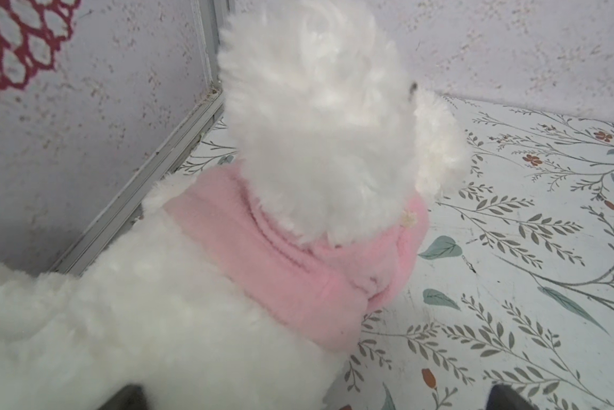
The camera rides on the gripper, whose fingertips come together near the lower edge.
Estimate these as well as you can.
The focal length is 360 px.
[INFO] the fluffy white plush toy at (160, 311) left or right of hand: left
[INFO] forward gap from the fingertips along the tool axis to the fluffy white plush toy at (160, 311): 12 millimeters
